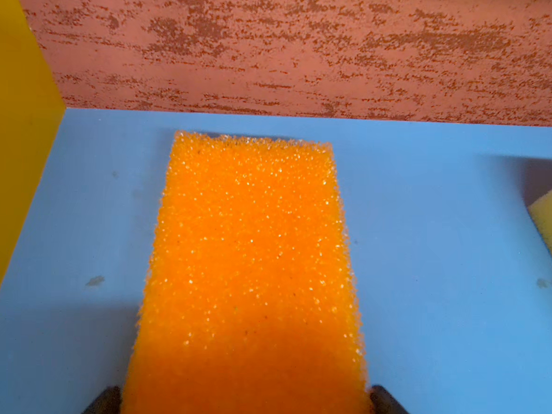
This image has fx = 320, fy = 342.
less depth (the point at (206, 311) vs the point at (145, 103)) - The point at (206, 311)
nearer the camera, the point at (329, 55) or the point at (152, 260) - The point at (152, 260)
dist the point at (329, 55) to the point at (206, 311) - 27 cm
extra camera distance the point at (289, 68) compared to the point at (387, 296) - 18 cm
